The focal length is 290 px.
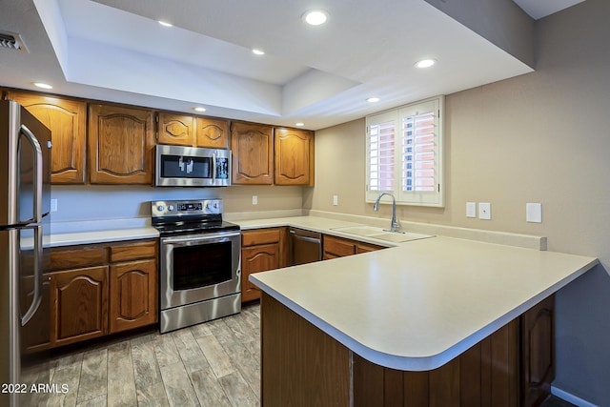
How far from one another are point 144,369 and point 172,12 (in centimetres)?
218

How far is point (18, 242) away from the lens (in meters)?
1.23

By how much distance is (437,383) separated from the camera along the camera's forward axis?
3.47 ft

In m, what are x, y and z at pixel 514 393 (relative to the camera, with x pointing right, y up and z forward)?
(0.98, -0.89, 1.38)

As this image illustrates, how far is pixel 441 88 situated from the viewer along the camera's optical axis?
218 cm

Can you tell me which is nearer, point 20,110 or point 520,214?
point 20,110

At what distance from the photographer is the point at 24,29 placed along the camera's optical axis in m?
1.38

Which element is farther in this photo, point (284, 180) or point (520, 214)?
point (284, 180)

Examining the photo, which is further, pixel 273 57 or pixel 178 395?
pixel 273 57

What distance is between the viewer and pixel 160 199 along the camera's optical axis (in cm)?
305

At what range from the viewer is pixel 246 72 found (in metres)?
2.76

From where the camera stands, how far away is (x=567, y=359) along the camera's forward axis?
1741 mm

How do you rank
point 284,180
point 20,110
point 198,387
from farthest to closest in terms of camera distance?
point 284,180 → point 198,387 → point 20,110

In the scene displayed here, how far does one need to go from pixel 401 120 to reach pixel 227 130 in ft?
5.80

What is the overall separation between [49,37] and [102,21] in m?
0.54

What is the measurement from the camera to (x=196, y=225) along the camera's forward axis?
2.91 m

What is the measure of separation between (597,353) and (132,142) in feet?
11.8

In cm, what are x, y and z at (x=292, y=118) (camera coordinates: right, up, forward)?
(-14, 92, 319)

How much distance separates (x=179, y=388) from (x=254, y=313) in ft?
3.81

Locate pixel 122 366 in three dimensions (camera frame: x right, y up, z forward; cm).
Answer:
(-128, -115, 207)

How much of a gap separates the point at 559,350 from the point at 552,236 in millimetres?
679

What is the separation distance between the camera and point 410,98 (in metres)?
2.46

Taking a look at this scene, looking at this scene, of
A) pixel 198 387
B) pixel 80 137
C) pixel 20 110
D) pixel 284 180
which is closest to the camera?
pixel 20 110
